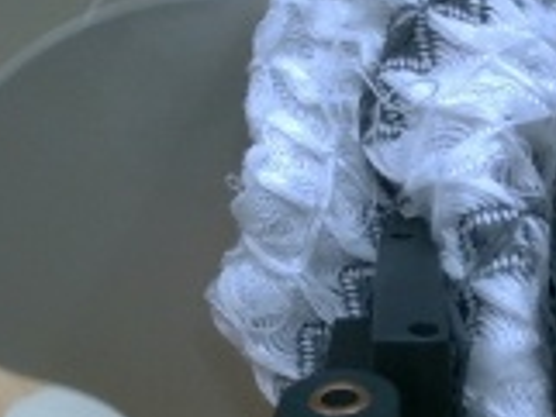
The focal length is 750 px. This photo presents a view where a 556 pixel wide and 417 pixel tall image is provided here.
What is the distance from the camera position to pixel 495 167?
0.088m

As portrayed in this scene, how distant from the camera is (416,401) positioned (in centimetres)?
7.4

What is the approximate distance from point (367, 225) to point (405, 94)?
0.058 ft

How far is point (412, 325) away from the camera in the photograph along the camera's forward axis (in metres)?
0.075

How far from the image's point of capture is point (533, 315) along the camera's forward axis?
8.2cm

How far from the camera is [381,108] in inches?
3.81

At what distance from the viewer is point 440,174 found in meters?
0.090

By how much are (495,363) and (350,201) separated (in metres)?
0.029

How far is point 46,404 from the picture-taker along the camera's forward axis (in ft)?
0.871

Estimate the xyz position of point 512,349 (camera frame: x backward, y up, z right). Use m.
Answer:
(-0.080, -0.016, 0.026)

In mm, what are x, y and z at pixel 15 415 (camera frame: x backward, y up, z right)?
(-263, -68, -83)

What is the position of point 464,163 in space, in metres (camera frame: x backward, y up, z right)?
(-0.089, 0.005, 0.023)

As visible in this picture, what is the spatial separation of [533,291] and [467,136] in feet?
0.068

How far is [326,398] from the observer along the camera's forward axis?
70mm

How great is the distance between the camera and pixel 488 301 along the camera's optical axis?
8.3 cm
